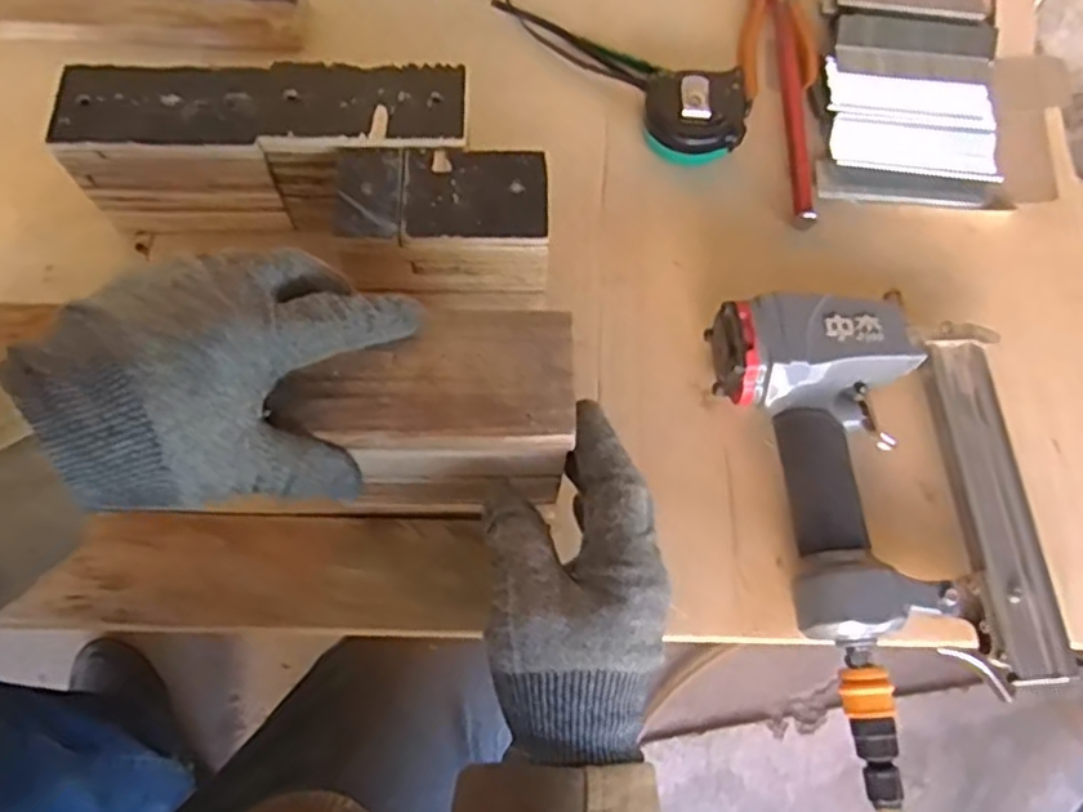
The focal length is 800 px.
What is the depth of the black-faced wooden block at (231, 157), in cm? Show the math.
Opposite edges: (47, 144), (466, 138)
Real span ≈ 26.1 cm
Apparent span = √((466 - 47)² + (144 - 138)²) = 419 px
Distance = focal length · real span / apparent span = 800 · 26.1 / 419 = 49.8 cm
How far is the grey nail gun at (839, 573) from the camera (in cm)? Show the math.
Opposite edges: (881, 299), (993, 683)
Real span ≈ 22.5 cm
Apparent span = √((993 - 881)² + (683 - 299)²) = 400 px
Distance = focal length · real span / apparent span = 800 · 22.5 / 400 = 45.0 cm
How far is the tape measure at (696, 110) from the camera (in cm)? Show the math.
Opposite edges: (643, 115), (748, 115)
Real span ≈ 7.2 cm
Apparent span = 748 - 643 = 105 px
Distance = focal length · real span / apparent span = 800 · 7.2 / 105 = 54.9 cm
